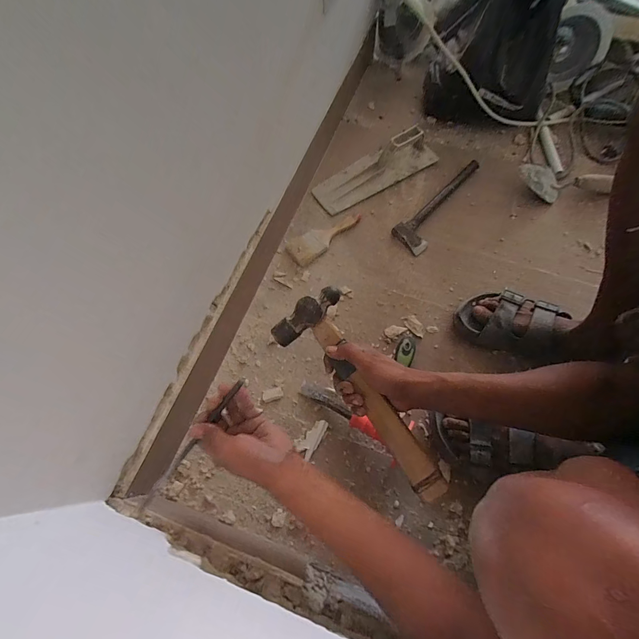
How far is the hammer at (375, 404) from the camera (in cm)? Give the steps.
Edges: (286, 316), (447, 489)
True size across the line of sight: about 31.1 cm
Size in the image = sqrt((447 - 286)^2 + (489 - 316)^2) = 236 px
Focal length: about 330 px
Distance from the camera = focal length * true size / size in the image = 330 * 31.1 / 236 = 43.5 cm
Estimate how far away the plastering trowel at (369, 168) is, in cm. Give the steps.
Edges: (316, 202), (425, 141)
True size across the line of sight: about 28.3 cm
Size in the image = sqrt((425 - 316)^2 + (202 - 141)^2) = 125 px
Distance from the camera = focal length * true size / size in the image = 330 * 28.3 / 125 = 74.7 cm
